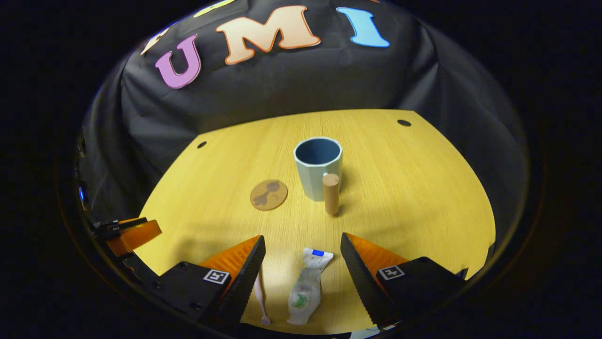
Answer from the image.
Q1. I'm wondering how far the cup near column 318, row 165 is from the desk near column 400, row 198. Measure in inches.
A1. approx. 7.1 in

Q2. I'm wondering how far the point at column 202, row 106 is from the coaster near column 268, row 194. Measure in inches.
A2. approx. 22.7 in

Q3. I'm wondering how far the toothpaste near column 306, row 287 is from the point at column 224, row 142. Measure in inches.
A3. approx. 23.3 in

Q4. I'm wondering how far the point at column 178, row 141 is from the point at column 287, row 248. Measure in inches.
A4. approx. 31.9 in

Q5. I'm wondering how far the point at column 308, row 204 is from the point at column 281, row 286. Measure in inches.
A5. approx. 6.7 in

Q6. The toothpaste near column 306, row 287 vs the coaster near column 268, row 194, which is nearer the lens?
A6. the toothpaste

